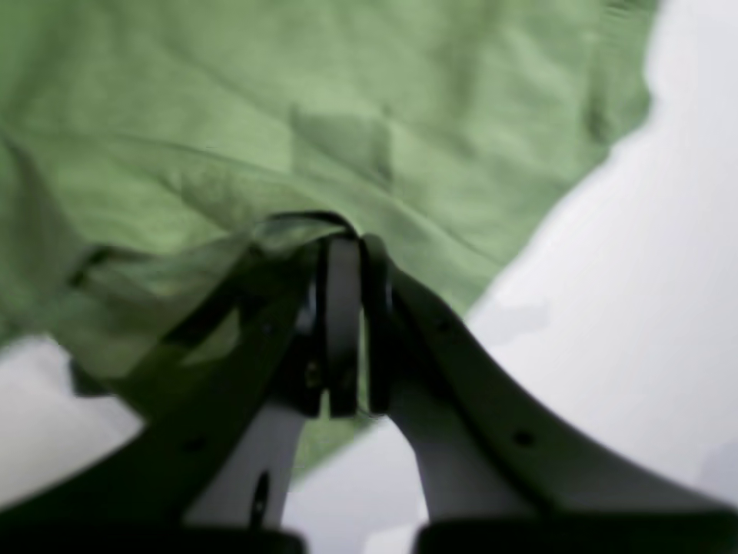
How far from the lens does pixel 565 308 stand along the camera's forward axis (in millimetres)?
204

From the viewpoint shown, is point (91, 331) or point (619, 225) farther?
point (619, 225)

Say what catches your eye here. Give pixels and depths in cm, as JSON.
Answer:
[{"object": "T-shirt", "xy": [231, 115], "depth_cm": 12.8}]

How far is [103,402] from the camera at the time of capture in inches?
4.79

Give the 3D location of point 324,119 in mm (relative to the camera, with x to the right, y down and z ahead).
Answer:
(-15, -51, 136)

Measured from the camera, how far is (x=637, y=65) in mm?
186

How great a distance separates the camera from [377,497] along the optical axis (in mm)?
180

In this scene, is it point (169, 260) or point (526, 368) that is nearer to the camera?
point (169, 260)

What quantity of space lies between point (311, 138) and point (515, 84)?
7.9 centimetres

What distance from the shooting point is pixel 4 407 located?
122 mm

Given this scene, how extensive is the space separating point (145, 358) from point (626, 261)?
0.22 m

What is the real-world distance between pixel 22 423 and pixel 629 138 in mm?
266

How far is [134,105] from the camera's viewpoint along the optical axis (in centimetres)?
11.9

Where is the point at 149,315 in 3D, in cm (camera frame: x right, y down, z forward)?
(-6.4, 1.1, 12.1)

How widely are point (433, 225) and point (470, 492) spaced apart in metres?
0.10

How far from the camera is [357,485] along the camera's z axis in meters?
0.17

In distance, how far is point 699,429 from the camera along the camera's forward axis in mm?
262

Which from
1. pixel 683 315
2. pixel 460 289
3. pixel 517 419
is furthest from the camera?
pixel 683 315
